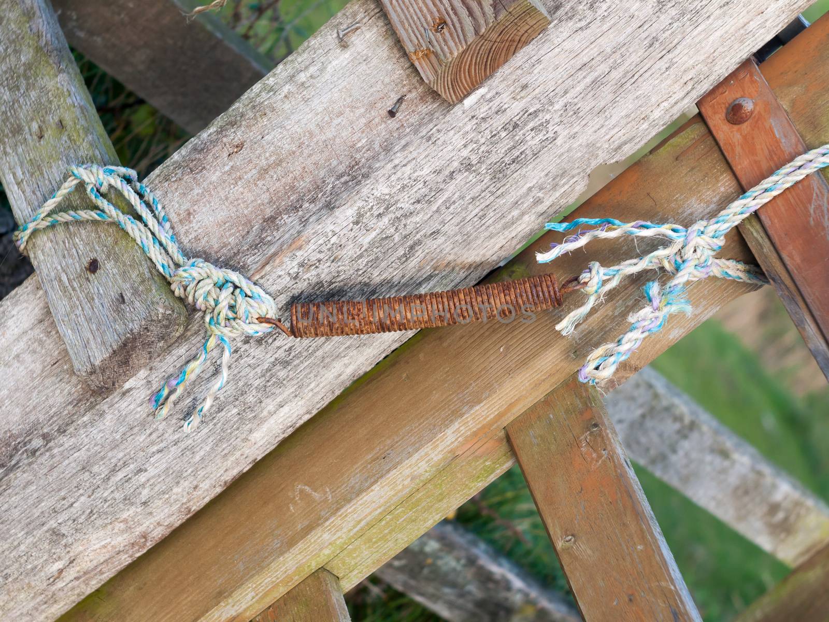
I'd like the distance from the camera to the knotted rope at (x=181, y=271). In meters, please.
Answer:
It's 0.531 meters away.
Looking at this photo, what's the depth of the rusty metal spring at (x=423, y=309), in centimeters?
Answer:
The depth is 53.1 centimeters.
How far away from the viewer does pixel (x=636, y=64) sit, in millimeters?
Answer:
Somewhere near 539 millimeters.
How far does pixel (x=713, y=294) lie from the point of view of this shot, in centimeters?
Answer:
59.7 centimeters.
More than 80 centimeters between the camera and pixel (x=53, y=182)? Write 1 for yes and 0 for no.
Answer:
0
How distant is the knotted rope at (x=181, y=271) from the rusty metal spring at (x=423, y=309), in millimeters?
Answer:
About 150 millimeters, straight-line.
